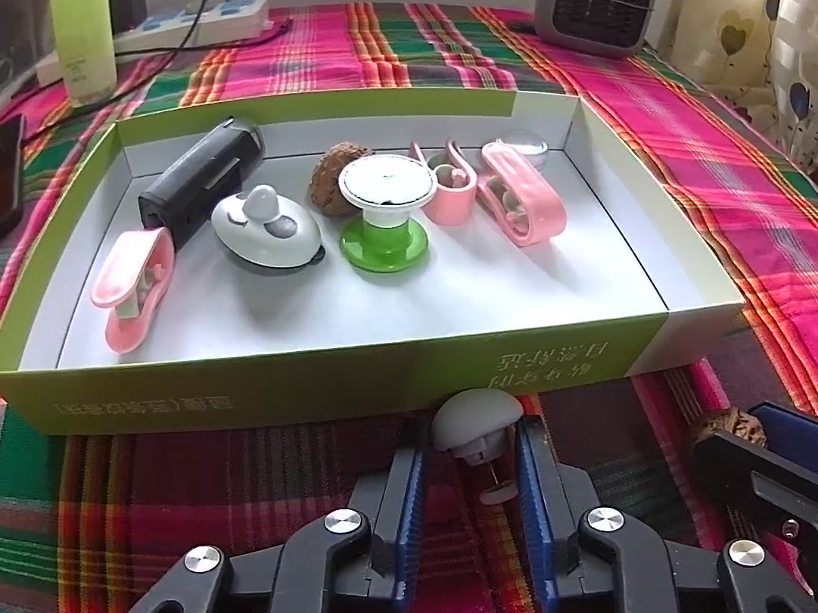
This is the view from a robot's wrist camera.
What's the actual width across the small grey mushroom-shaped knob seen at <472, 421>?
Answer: The true width of the small grey mushroom-shaped knob seen at <472, 421> is 19 millimetres.
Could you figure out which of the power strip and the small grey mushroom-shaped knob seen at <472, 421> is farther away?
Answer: Comparing the small grey mushroom-shaped knob seen at <472, 421> and the power strip, the more distant object is the power strip.
